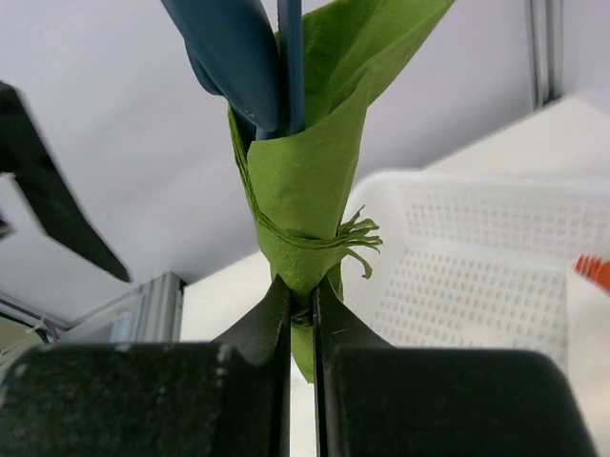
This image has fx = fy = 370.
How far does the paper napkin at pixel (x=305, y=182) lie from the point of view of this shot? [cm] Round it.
10
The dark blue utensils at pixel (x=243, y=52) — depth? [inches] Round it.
3
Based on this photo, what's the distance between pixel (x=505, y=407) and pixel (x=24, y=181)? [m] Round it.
0.25
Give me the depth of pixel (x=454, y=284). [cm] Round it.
44
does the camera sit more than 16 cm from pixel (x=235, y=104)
Nope.
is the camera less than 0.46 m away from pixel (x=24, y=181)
Yep.
